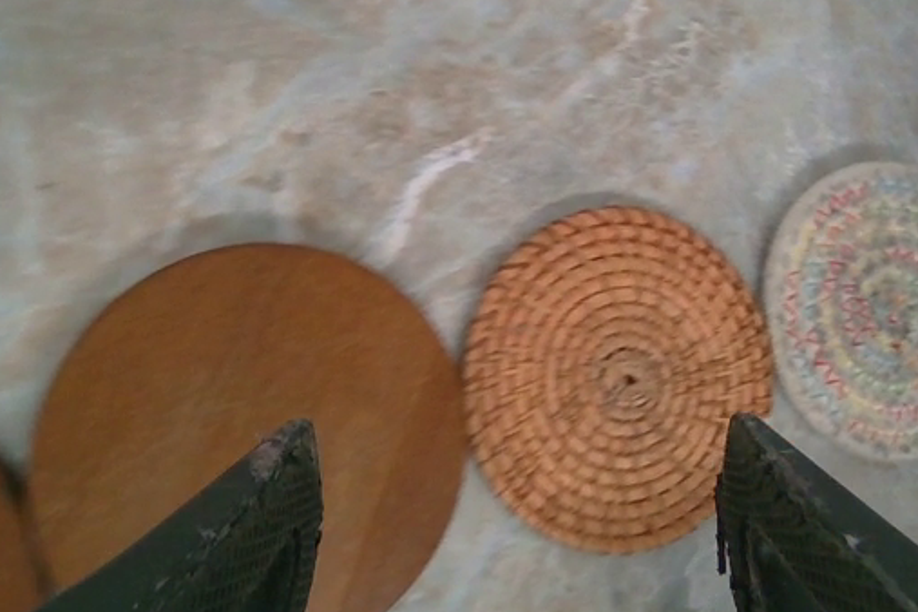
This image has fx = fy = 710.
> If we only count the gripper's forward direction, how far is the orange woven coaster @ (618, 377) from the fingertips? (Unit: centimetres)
10.5 cm.
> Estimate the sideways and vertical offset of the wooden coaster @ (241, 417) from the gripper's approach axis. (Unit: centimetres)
Left 7.2 cm and down 5.9 cm.
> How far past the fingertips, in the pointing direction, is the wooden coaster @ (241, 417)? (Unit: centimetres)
6.9 cm.
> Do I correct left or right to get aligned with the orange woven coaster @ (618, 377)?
Right.
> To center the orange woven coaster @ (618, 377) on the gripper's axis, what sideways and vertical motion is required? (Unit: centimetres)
Right 3.2 cm and down 7.6 cm.
